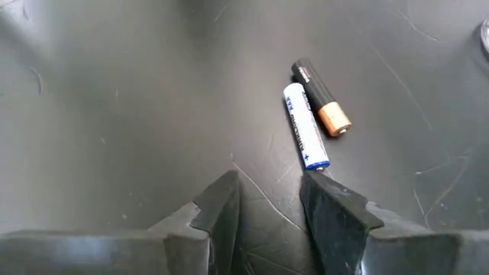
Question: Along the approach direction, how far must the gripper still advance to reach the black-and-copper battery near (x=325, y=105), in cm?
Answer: 1.0 cm

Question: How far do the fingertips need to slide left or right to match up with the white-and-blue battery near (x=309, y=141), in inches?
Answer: right by 0.6 in

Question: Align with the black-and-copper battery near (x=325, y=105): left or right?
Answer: right

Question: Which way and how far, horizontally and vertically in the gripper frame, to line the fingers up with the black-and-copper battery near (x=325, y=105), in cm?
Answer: right by 2.3 cm; up by 3.2 cm

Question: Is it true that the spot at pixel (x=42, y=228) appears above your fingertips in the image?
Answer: no

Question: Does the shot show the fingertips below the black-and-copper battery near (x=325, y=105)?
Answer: yes

